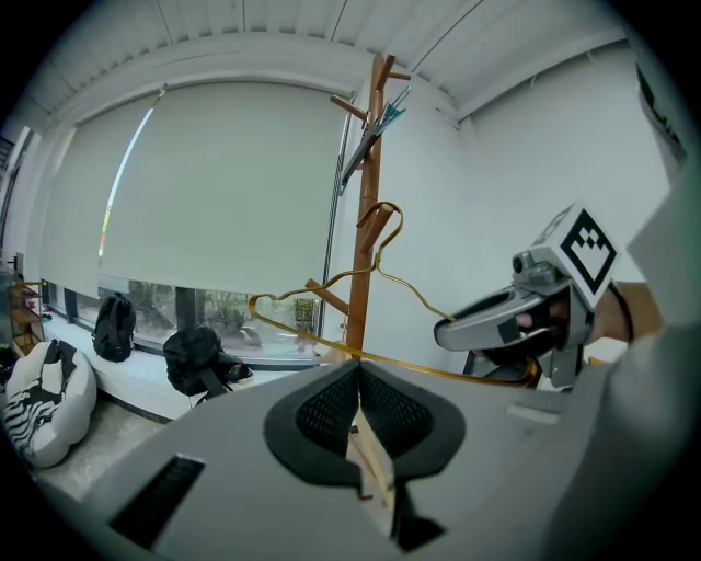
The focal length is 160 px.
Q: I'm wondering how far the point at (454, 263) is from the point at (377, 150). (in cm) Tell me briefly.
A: About 110.5cm apart.
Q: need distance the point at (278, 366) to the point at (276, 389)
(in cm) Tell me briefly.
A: Close to 120.4cm.
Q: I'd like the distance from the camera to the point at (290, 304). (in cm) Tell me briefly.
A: 108.4cm or so.
